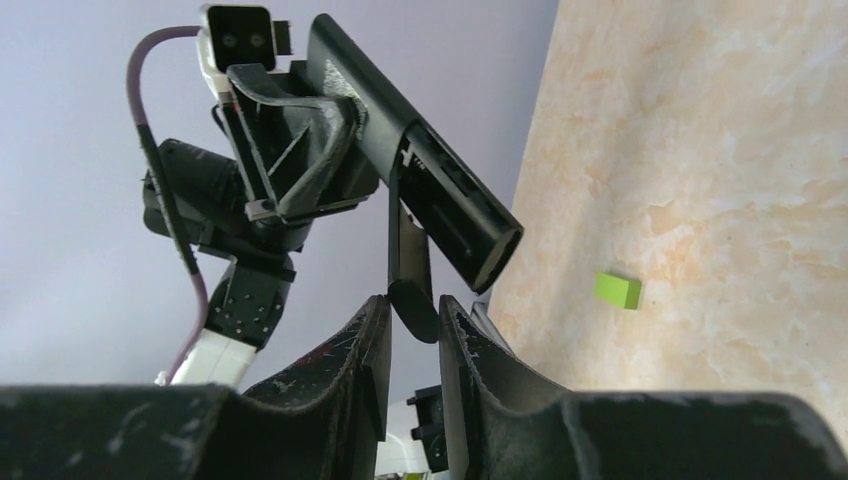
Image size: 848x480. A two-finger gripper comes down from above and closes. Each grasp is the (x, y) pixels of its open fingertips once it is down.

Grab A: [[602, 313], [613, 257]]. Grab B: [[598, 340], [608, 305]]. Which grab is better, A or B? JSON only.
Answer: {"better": "A", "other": "misses"}

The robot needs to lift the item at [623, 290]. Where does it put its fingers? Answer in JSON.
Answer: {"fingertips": [[615, 313], [624, 266]]}

